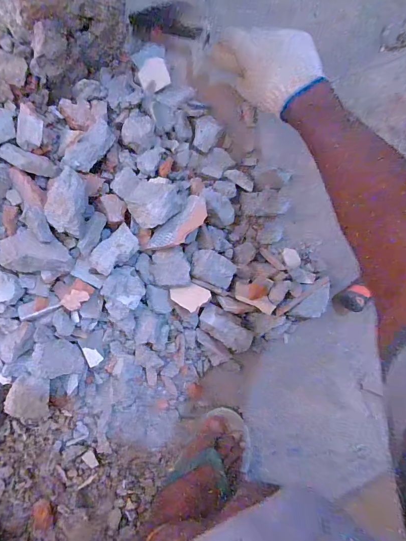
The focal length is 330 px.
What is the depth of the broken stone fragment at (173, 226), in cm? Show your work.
Endpoints: (203, 197), (151, 249)
Real span ~ 10.4 cm
Span in pixels = sqrt((203 - 151)**2 + (249 - 197)**2) = 74 px
Depth = focal length * real span / span in pixels = 330 * 10.4 / 74 = 46.4 cm
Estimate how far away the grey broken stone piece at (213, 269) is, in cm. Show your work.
Endpoints: (192, 258), (234, 275)
Real span ~ 6.9 cm
Span in pixels = sqrt((234 - 192)**2 + (275 - 258)**2) = 45 px
Depth = focal length * real span / span in pixels = 330 * 6.9 / 45 = 50.6 cm
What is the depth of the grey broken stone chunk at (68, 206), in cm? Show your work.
Endpoints: (71, 168), (59, 232)
Real span ~ 8.3 cm
Span in pixels = sqrt((71 - 59)**2 + (232 - 168)**2) = 65 px
Depth = focal length * real span / span in pixels = 330 * 8.3 / 65 = 42.1 cm
